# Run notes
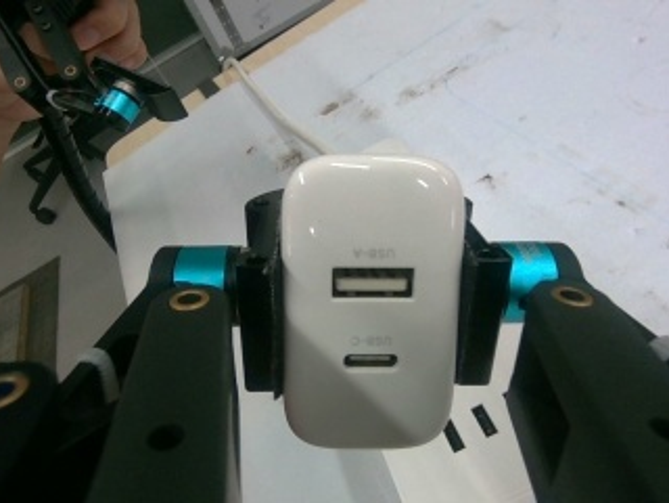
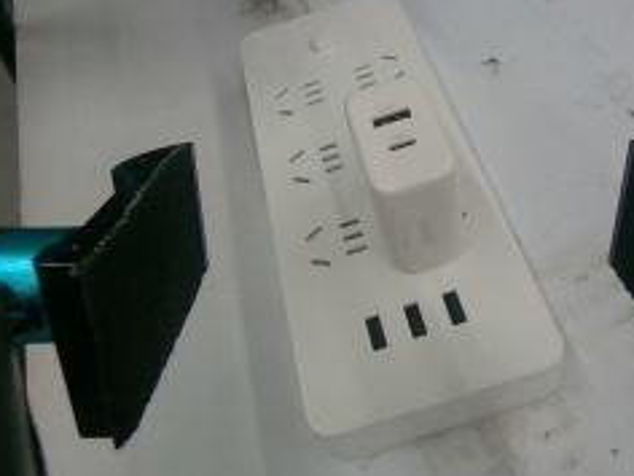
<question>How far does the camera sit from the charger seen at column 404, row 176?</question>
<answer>About 17.3 cm from the camera.</answer>
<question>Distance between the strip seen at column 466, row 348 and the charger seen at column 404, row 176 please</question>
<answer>It comes to 6.0 cm.</answer>
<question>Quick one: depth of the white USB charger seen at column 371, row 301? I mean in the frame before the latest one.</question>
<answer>It's roughly 6.7 cm from the lens.</answer>
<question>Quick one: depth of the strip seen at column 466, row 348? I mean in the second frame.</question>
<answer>Somewhere near 18.8 cm.</answer>
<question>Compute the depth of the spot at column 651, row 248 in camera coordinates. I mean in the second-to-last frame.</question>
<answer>I'd say 23.2 cm.</answer>
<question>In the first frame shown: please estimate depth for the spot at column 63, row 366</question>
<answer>I'd say 127.7 cm.</answer>
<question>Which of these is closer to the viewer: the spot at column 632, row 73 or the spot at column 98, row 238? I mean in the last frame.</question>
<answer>The spot at column 98, row 238, by the look of it.</answer>
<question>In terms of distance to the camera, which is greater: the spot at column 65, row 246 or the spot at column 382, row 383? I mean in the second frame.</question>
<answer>The spot at column 382, row 383 is farther.</answer>
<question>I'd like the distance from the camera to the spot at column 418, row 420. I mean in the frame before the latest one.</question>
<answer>Close to 7.1 cm.</answer>
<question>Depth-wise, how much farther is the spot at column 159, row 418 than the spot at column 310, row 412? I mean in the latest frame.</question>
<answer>The spot at column 159, row 418 is farther by 4.7 cm.</answer>
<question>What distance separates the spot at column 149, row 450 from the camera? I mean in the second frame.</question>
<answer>The camera is 23.2 cm from the spot at column 149, row 450.</answer>
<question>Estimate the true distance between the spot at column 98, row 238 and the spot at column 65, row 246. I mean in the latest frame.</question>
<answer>Straight line: 0.4 cm.</answer>
